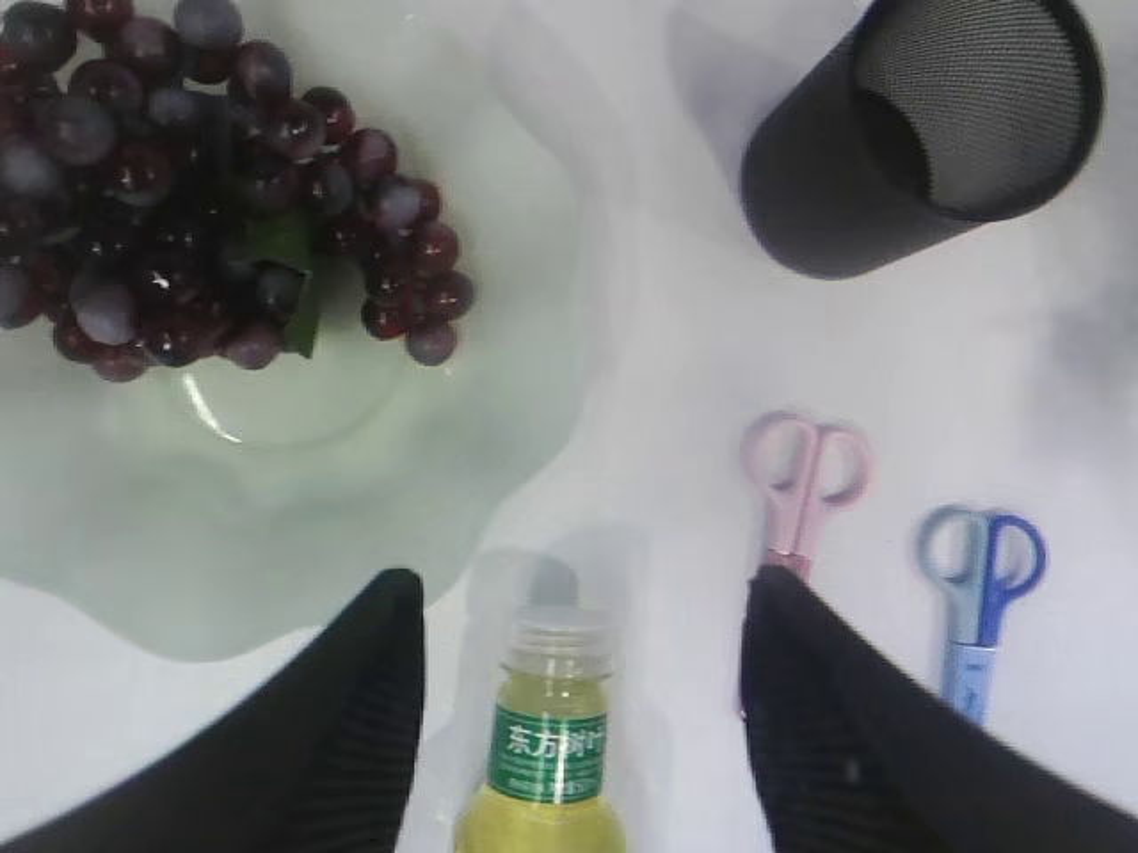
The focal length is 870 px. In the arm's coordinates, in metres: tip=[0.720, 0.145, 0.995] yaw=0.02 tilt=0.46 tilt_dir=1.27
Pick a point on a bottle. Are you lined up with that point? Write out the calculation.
Bottle: pixel (539, 804)
Going straight down, the gripper lands at: (496, 525)
Offset right in the image ~ 0.015 m
Offset up in the image ~ -0.090 m
Image right, in the arm's axes = (cos(yaw), sin(yaw)) = (cos(0.02), sin(0.02)) = (1.000, 0.020)
Image up, in the arm's axes = (-sin(yaw), cos(yaw)) = (-0.020, 1.000)
Move = offset right * image right + offset up * image up = 0.015 * (1.000, 0.020) + (-0.090) * (-0.020, 1.000) = (0.017, -0.090) m
Goal = tip + move = (0.720, 0.145) + (0.017, -0.090) = (0.737, 0.055) m
Length of the move = sqrt(0.017**2 + (-0.090)**2) = 0.092 m
Lined up (within 0.02 m)? 0.092 >= 0.02, so no
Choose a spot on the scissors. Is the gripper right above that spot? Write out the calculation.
Scissors: pixel (982, 587)
Going straight down, the gripper lands at: (496, 525)
Offset right in the image ~ 0.203 m
Offset up in the image ~ -0.029 m
Image right, in the arm's axes = (cos(yaw), sin(yaw)) = (cos(0.02), sin(0.02)) = (1.000, 0.020)
Image up, in the arm's axes = (-sin(yaw), cos(yaw)) = (-0.020, 1.000)
Move = offset right * image right + offset up * image up = 0.203 * (1.000, 0.020) + (-0.029) * (-0.020, 1.000) = (0.204, -0.025) m
Goal = tip + move = (0.720, 0.145) + (0.204, -0.025) = (0.924, 0.120) m
Length of the move = sqrt(0.204**2 + (-0.025)**2) = 0.206 m
Lined up (within 0.02 m)? 0.206 >= 0.02, so no
